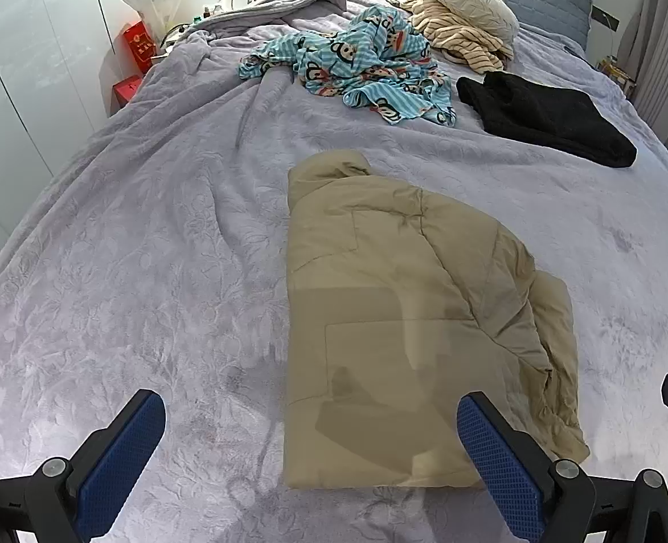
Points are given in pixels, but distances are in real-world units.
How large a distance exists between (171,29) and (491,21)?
165.0 centimetres

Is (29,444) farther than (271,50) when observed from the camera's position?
No

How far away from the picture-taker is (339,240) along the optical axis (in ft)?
1.082

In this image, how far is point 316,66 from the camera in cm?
66.8

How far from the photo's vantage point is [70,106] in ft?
4.011

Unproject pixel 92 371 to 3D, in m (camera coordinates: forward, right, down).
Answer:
(0.330, -0.280, 0.114)

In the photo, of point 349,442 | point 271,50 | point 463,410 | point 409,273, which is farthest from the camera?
point 271,50

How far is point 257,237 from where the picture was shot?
459 mm

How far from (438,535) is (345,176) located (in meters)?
0.386

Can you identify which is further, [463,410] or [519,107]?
[519,107]

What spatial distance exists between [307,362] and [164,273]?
0.843 feet

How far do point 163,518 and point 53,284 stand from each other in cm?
36.1

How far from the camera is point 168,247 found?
44.6cm

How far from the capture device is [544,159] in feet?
2.007

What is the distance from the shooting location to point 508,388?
257 millimetres

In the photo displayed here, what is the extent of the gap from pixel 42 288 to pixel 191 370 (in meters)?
0.283

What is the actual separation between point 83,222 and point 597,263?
0.840m

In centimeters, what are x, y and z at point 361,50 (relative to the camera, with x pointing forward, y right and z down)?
(65.1, 6.6, -47.5)

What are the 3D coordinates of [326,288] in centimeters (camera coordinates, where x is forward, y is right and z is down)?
(30.5, -0.6, 1.5)

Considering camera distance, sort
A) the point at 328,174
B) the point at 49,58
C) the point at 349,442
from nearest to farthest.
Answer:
the point at 349,442 → the point at 328,174 → the point at 49,58

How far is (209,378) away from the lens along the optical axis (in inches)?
13.57

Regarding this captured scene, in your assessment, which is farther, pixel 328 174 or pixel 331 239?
pixel 328 174

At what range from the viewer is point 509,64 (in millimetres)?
954
